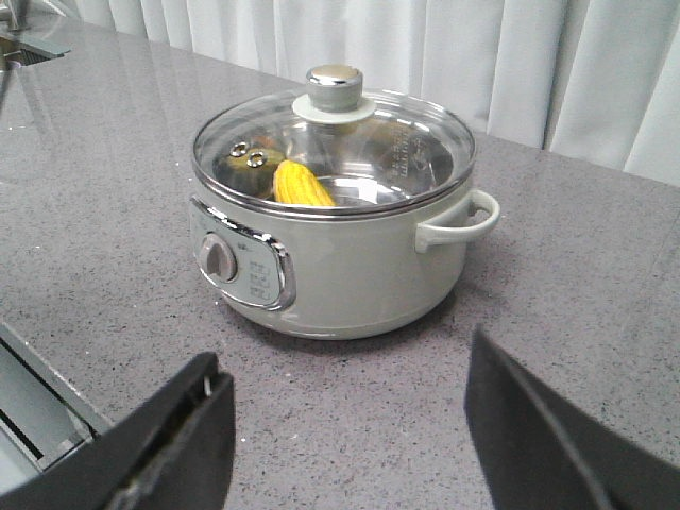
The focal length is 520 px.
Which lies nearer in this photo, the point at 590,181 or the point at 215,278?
the point at 215,278

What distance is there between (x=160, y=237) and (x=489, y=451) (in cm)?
52.0

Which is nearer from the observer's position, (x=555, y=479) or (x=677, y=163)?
(x=555, y=479)

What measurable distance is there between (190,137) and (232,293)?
440mm

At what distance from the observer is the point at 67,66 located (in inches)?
41.47

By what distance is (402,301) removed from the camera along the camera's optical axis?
1.331ft

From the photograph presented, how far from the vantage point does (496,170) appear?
2.277ft

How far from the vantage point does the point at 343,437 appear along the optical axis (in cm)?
37.0

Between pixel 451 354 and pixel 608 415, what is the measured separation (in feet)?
0.391

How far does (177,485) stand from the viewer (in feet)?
0.276

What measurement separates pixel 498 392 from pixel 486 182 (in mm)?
604

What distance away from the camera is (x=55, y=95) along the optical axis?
92.4 cm

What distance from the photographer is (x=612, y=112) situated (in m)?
0.669

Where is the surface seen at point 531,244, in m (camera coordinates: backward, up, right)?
(-0.559, -0.002, 0.208)

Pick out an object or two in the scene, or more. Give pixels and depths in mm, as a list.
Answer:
- yellow corn (300, 186): 472 mm
- metal fixture (38, 46): 1176 mm
- pot (330, 256): 367 mm

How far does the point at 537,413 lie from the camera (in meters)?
0.083

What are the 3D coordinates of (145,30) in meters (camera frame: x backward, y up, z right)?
(-1.216, 0.489, -0.441)

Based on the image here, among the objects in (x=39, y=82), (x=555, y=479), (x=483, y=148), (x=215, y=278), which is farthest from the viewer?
(x=39, y=82)
